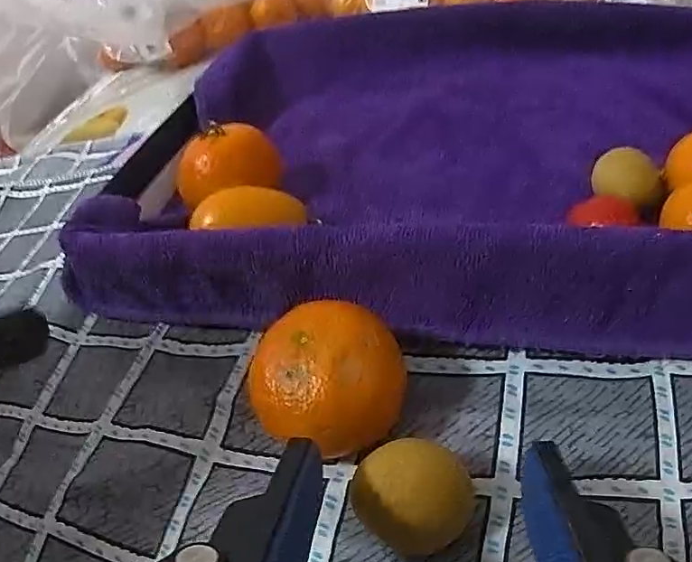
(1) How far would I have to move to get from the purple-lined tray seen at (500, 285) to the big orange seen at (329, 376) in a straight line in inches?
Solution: 2.0 inches.
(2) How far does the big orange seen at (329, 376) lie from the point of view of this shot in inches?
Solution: 5.2 inches.
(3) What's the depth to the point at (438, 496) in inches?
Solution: 4.4 inches.
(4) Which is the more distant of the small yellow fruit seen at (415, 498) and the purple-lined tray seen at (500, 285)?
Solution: The purple-lined tray.
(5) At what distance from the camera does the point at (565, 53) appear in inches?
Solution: 10.7 inches.
